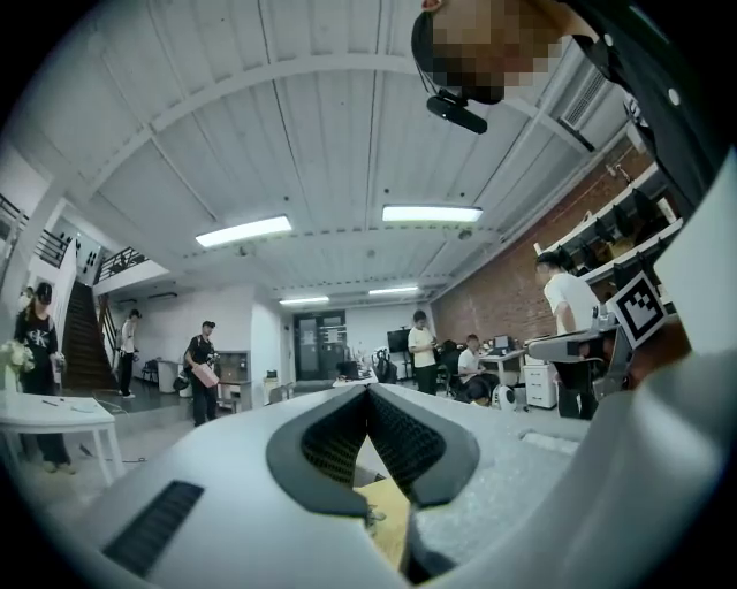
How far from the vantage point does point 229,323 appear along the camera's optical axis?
11.095 ft

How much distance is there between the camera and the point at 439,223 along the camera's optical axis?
2.83 meters

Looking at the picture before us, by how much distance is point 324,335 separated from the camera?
5389 mm

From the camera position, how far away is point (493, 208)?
2.43m

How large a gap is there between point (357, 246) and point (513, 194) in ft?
9.51

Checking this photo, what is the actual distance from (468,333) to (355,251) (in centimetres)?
384.6

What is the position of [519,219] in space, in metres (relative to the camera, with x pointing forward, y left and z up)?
(2.628, -2.995, 1.544)

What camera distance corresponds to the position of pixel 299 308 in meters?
5.38

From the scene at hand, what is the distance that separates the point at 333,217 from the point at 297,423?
9.179ft

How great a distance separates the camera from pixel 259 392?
10.526ft

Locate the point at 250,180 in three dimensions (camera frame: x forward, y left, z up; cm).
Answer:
(158.8, 138.6, 138.1)

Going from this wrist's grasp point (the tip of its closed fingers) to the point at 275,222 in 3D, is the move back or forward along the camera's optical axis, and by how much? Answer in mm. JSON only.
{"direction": "forward", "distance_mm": 1666}

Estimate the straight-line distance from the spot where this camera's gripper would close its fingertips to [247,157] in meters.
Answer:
2.34

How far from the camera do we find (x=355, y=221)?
263.7 centimetres

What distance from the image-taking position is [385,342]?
18.220 feet

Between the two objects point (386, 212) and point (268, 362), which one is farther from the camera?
point (268, 362)

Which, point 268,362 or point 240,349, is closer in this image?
point 240,349

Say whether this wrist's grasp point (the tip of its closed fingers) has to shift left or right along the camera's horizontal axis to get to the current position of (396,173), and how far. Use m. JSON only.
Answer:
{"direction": "right", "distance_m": 0.339}

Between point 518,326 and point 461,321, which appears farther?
point 461,321

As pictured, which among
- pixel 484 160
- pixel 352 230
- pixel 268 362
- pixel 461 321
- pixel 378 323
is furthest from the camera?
pixel 378 323

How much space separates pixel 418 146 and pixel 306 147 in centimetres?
119.3

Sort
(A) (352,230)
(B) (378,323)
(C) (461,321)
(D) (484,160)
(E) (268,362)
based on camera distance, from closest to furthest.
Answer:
(D) (484,160), (A) (352,230), (E) (268,362), (C) (461,321), (B) (378,323)

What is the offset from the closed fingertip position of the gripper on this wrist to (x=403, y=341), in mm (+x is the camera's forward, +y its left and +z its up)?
(5448, -1149, -1403)

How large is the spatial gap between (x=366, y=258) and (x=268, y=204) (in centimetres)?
221.7

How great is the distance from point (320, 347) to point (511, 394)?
491.5 cm

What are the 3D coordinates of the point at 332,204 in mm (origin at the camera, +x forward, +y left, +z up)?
(2234, 504, 1299)

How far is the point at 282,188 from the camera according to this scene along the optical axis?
182.2cm
